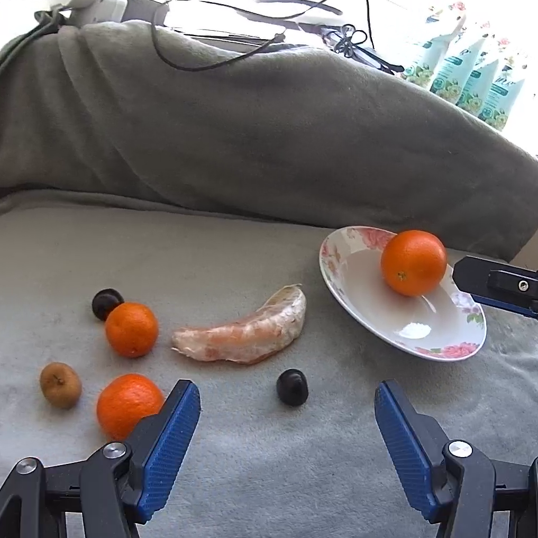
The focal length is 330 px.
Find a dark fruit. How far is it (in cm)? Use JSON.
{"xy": [292, 386], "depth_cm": 19.8}
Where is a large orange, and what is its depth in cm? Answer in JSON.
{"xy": [415, 255], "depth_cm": 27.9}
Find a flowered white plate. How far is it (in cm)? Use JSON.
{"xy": [441, 324], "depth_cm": 29.4}
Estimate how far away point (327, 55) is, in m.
0.24
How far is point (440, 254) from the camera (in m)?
0.29
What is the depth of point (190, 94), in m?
0.23
